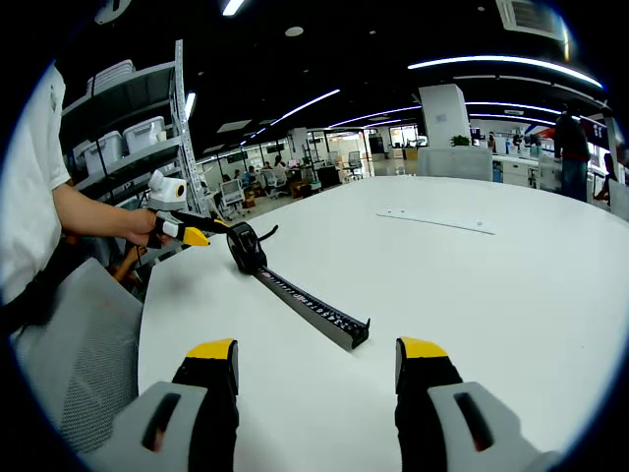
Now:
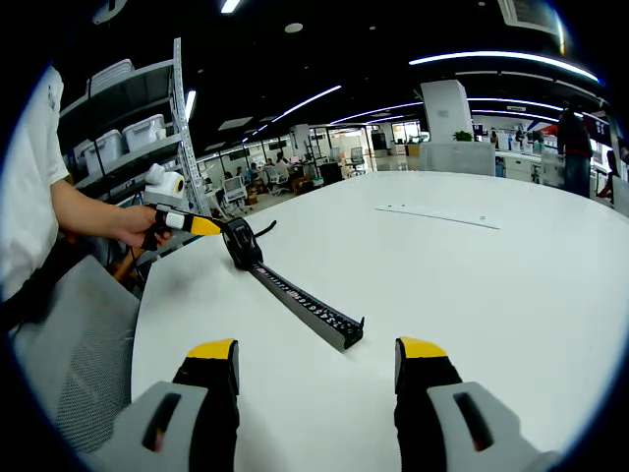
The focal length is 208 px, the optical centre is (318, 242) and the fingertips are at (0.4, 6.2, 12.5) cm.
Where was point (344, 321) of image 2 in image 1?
[351, 322]
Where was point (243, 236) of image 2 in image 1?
[248, 241]
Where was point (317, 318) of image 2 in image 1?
[325, 320]
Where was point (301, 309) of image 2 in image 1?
[308, 311]
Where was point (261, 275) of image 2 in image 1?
[267, 279]
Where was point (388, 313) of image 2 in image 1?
[391, 314]
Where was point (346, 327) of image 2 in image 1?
[353, 329]
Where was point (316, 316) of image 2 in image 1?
[324, 318]
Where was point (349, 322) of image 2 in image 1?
[355, 323]
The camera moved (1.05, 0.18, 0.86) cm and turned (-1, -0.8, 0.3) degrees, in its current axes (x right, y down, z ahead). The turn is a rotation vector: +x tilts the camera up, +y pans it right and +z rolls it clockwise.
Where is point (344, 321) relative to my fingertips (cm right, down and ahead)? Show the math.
In image 1: (351, 322)
Lens distortion: small
Corrected for the turn = (351, 322) rotated by (1, 0.8, -0.3) degrees = (354, 318)
Shift in x = 354 - 344 = 10 px
Pixels from centre = 354 - 318 = 36 px
Depth = (focal length * move right - pixels from centre * move ahead) / shift = (208 * 1.05 - 36 * 0.86) / 10 = (218.4 - 30.96) / 10 = 187.44 / 10 = 18.7 cm
Right of the camera ~ 2.5 cm
Down from the camera ~ 7.4 cm
Offset = (right, down, depth) - fingertips = (2.5, 7.4, 18.7) - (0.4, 6.2, 12.5) = (2.1, 1.2, 6.2) cm
Between the fingers? no
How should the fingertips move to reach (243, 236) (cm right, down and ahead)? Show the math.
In image 1: (248, 241)
Lens distortion: small
Corrected for the turn = (248, 241) rotated by (1, 0.8, -0.3) degrees = (251, 238)
Shift in x = 251 - 243 = 8 px, too small to triangulate
Depth by eye ~ 33.8 cm
Right of the camera ~ -12.7 cm
Down from the camera ~ -1.1 cm
Offset = (right, down, depth) - fingertips = (-12.7, -1.1, 33.8) - (0.4, 6.2, 12.5) = (-13.1, -7.3, 21.3) cm
Between the fingers? no
